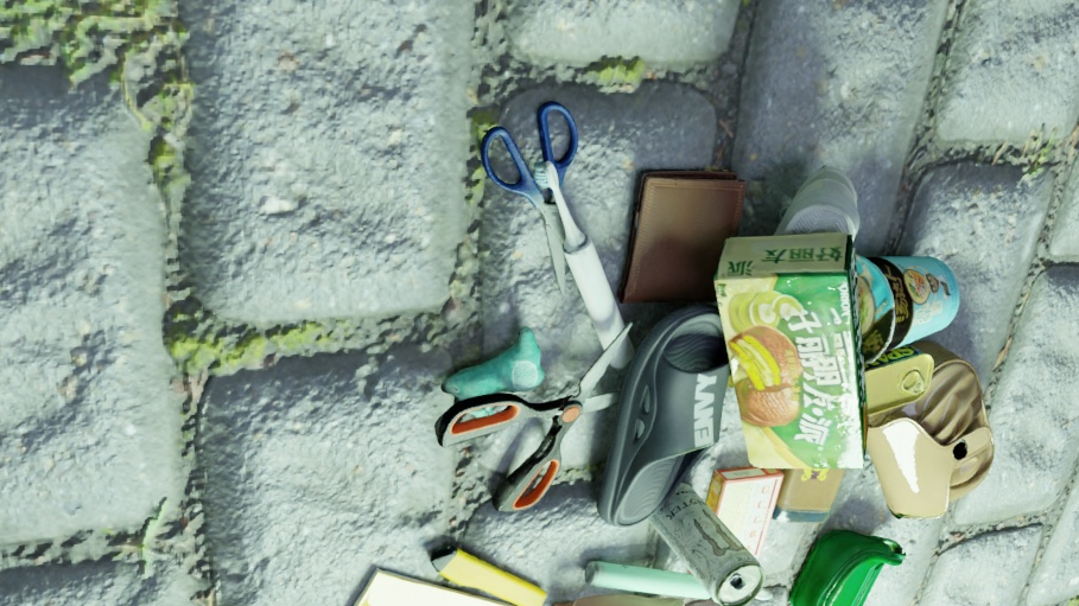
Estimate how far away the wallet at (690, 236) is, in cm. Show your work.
Edges: (682, 169), (682, 302)
Physical span across the view ≈ 11.8 cm
Apparent span = 302 - 169 = 133 px
Focal length ≈ 1090 px
Distance from the camera = focal length * physical span / apparent span = 1090 * 11.8 / 133 = 96.7 cm
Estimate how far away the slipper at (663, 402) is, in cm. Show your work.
Edges: (690, 306), (645, 520)
Physical span across the view ≈ 20.6 cm
Apparent span = sqrt((690 - 645)^2 + (520 - 306)^2) = 219 px
Distance from the camera = focal length * physical span / apparent span = 1090 * 20.6 / 219 = 102.5 cm
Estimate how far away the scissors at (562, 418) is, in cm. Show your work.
Edges: (435, 430), (628, 343)
Physical span across the view ≈ 19.1 cm
Apparent span = sqrt((628 - 435)^2 + (430 - 343)^2) = 212 px
Distance from the camera = focal length * physical span / apparent span = 1090 * 19.1 / 212 = 98.2 cm
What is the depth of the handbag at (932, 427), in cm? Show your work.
Edges: (927, 341), (927, 519)
Physical span across the view ≈ 20.1 cm
Apparent span = 519 - 341 = 178 px
Distance from the camera = focal length * physical span / apparent span = 1090 * 20.1 / 178 = 123.1 cm
